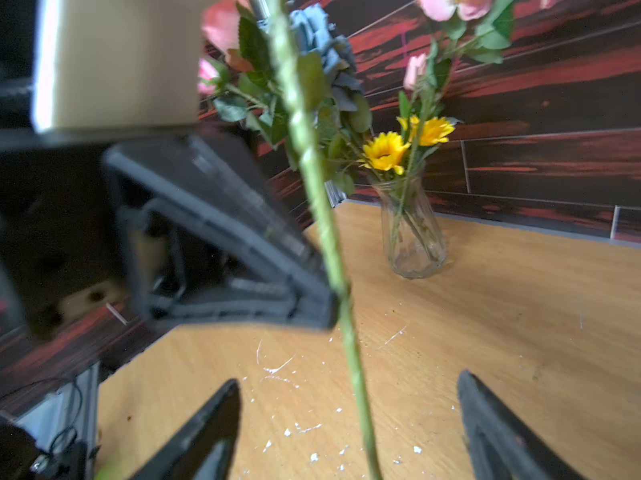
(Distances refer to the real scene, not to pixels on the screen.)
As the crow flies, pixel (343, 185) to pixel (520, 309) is 29.5 cm.
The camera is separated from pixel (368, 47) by 56.7 cm.
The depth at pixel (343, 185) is 40.3 cm.
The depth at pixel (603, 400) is 23.9 cm.
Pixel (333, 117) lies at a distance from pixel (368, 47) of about 32.2 cm.
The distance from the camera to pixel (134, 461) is 40.4 cm.
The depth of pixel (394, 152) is 37.5 cm.
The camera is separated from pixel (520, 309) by 34.4 cm.
